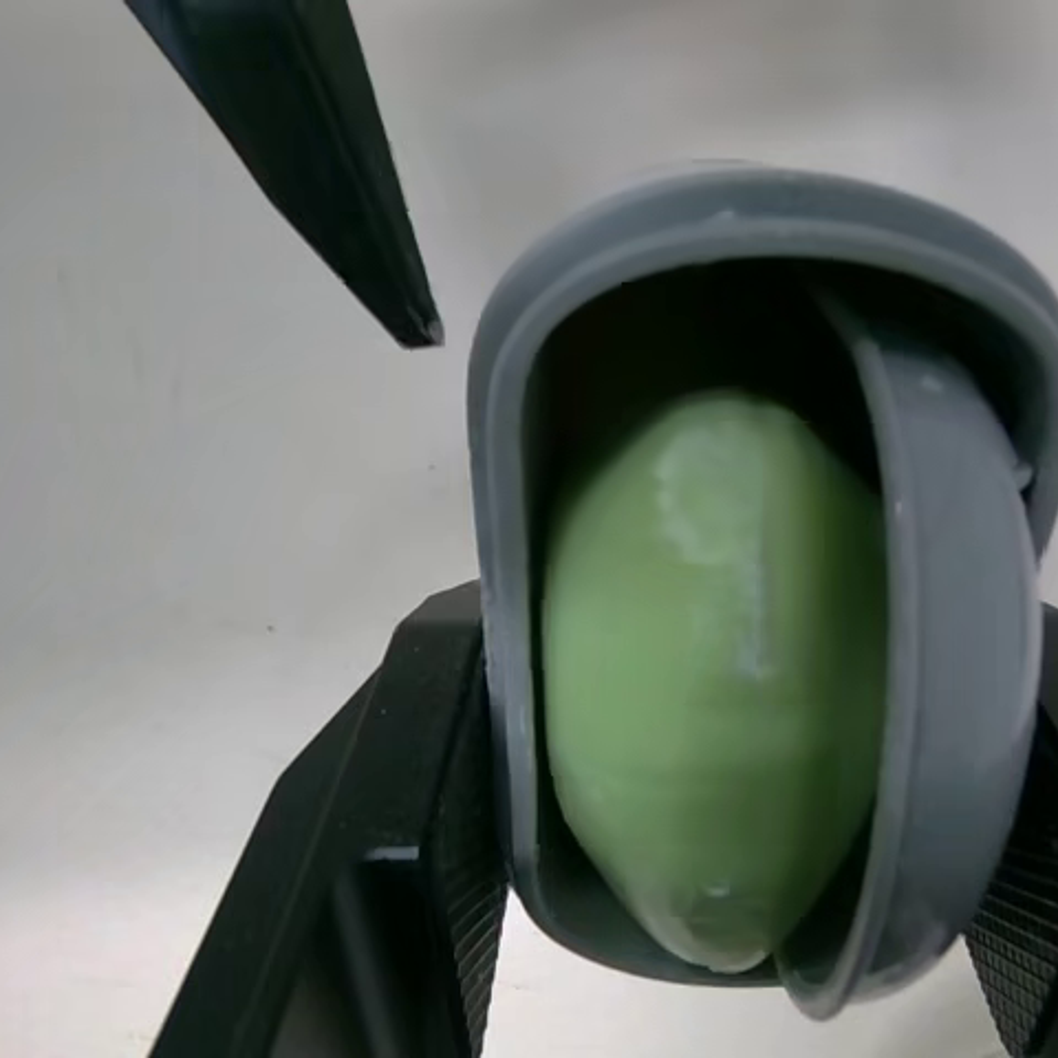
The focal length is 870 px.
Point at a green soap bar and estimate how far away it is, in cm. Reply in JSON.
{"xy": [717, 560], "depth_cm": 5.5}
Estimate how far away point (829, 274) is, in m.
0.058
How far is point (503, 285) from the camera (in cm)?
6.1
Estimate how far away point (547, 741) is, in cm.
6.4
